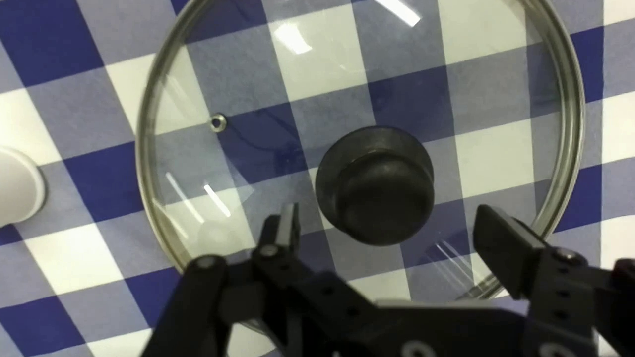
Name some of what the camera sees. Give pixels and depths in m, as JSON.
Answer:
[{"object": "knob", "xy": [384, 199], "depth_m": 0.159}]

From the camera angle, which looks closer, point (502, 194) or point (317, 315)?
point (317, 315)

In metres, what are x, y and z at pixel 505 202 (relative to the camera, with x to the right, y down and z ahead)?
(0.116, 0.014, 0.227)

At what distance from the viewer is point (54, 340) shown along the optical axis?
0.247 metres

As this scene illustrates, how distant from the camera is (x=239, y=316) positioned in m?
0.114

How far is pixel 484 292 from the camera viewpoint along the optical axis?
242 mm

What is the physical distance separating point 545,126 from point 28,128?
0.292 m

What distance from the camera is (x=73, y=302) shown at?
238 millimetres

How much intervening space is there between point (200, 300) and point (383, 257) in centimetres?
15.9

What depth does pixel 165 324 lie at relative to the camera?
0.087m

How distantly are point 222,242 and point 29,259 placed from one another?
12.0 centimetres

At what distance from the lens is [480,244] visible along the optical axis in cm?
15.9

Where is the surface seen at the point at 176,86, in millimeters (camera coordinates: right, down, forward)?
(-76, -50, 194)

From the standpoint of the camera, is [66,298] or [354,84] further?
[66,298]

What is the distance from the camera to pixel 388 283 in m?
0.242

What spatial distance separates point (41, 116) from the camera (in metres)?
0.198

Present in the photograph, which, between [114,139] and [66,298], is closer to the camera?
[114,139]

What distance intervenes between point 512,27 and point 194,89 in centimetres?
17.2
